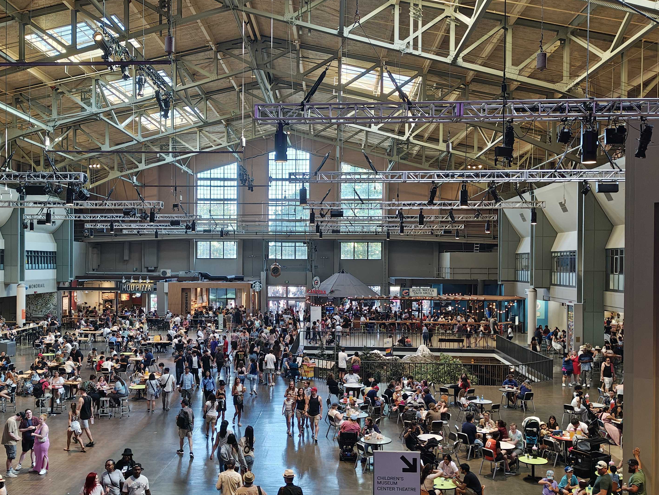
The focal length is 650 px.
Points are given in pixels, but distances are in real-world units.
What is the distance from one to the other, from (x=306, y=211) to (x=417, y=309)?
9.51 metres

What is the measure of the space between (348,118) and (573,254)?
18.3 m

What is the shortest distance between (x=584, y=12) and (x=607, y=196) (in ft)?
32.5

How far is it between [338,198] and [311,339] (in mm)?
16332

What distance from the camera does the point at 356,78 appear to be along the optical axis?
1907 centimetres

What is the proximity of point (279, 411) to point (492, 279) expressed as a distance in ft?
82.5

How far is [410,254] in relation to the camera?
4367 cm

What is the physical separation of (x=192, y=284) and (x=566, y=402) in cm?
2388

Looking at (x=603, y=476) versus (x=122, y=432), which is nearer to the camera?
(x=603, y=476)

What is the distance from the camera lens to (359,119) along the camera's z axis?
477 inches

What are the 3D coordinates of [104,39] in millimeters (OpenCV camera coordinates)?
(-4928, -4551, 14188)

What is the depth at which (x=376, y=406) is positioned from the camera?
1564 cm

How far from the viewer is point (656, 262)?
9.57 metres

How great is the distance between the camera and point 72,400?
55.2ft

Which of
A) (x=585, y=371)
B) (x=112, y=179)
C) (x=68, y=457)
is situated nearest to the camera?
(x=68, y=457)

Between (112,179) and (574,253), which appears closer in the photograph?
(574,253)

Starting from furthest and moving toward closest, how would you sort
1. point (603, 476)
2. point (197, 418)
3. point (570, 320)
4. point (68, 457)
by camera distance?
point (570, 320), point (197, 418), point (68, 457), point (603, 476)

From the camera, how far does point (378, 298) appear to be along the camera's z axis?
26509 mm

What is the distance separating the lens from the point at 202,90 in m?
28.8

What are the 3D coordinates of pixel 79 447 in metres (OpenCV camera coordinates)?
(-4.92, 3.93, 12.49)

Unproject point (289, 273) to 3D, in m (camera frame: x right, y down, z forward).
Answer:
(-2.72, 1.75, 43.54)

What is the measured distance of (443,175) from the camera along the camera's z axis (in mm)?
22777

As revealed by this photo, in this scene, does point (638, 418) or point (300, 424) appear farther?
point (300, 424)
